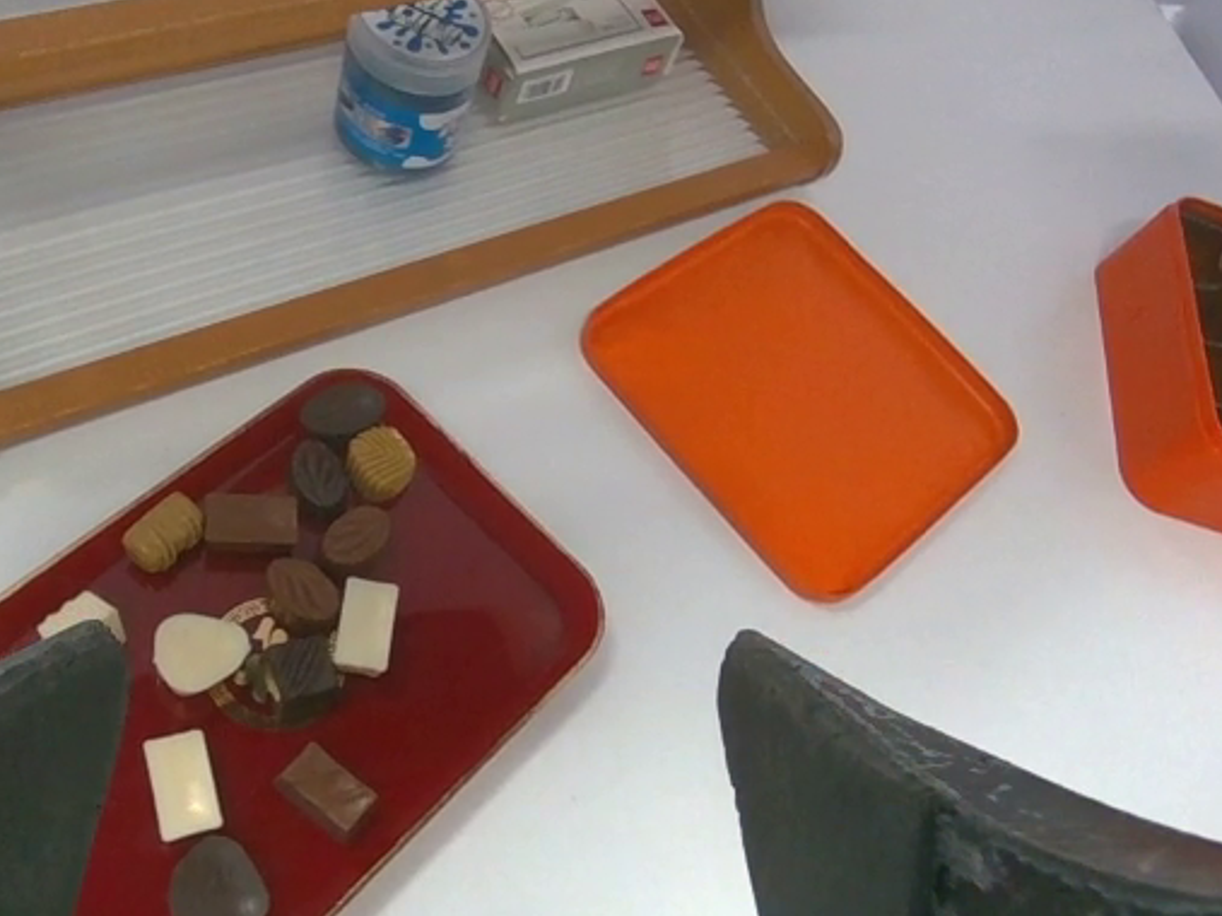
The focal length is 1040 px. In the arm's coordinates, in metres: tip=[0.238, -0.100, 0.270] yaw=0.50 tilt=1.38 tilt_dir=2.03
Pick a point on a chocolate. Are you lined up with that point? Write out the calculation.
Chocolate: pixel (324, 791)
Where the gripper would land if lowered vertically: (270, 893)
Offset right in the picture ≈ 0.016 m
Offset up in the picture ≈ 0.035 m
Picture right, in the arm's axes = (cos(yaw), sin(yaw)) = (cos(0.50), sin(0.50)) = (0.878, 0.479)
Picture up, in the arm's axes = (-sin(yaw), cos(yaw)) = (-0.479, 0.878)
Move = offset right × picture right + offset up × picture up = 0.016 × (0.878, 0.479) + 0.035 × (-0.479, 0.878) = (-0.003, 0.038) m
Target = tip + move = (0.238, -0.100) + (-0.003, 0.038) = (0.235, -0.062) m
Distance to move = √((-0.003)² + 0.038²) = 0.038 m
Lined up (within 0.02 m)? 0.038 ≥ 0.02, so no
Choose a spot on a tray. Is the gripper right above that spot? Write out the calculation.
Tray: pixel (502, 613)
Where the gripper would land if lowered vertically: (270, 893)
Offset right in the picture ≈ 0.087 m
Offset up in the picture ≈ 0.117 m
Picture right, in the arm's axes = (cos(yaw), sin(yaw)) = (cos(0.50), sin(0.50)) = (0.878, 0.479)
Picture up, in the arm's axes = (-sin(yaw), cos(yaw)) = (-0.479, 0.878)
Move = offset right × picture right + offset up × picture up = 0.087 × (0.878, 0.479) + 0.117 × (-0.479, 0.878) = (0.020, 0.144) m
Target = tip + move = (0.238, -0.100) + (0.020, 0.144) = (0.258, 0.044) m
Distance to move = √(0.020² + 0.144²) = 0.145 m
Lined up (within 0.02 m)? 0.145 ≥ 0.02, so no
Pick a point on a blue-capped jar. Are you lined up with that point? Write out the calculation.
Blue-capped jar: pixel (415, 47)
Where the gripper would land if lowered vertically: (270, 893)
Offset right in the picture ≈ 0.023 m
Offset up in the picture ≈ 0.345 m
Picture right, in the arm's axes = (cos(yaw), sin(yaw)) = (cos(0.50), sin(0.50)) = (0.878, 0.479)
Picture up, in the arm's axes = (-sin(yaw), cos(yaw)) = (-0.479, 0.878)
Move = offset right × picture right + offset up × picture up = 0.023 × (0.878, 0.479) + 0.345 × (-0.479, 0.878) = (-0.145, 0.314) m
Target = tip + move = (0.238, -0.100) + (-0.145, 0.314) = (0.093, 0.214) m
Distance to move = √((-0.145)² + 0.314²) = 0.346 m
Lined up (within 0.02 m)? 0.346 ≥ 0.02, so no
